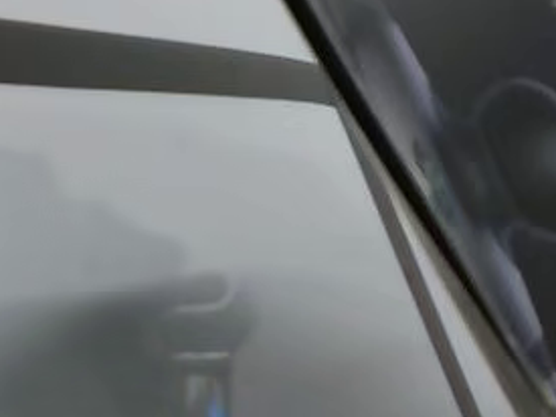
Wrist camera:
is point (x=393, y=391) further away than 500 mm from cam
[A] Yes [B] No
B
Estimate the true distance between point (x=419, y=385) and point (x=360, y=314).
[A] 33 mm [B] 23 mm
A
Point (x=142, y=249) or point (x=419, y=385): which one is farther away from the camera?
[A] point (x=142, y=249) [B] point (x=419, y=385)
B
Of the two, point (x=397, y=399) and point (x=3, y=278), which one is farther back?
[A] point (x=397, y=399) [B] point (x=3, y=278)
A
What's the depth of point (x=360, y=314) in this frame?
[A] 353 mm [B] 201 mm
A
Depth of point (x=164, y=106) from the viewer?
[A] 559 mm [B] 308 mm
B
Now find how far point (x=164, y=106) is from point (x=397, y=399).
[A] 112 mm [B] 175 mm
A
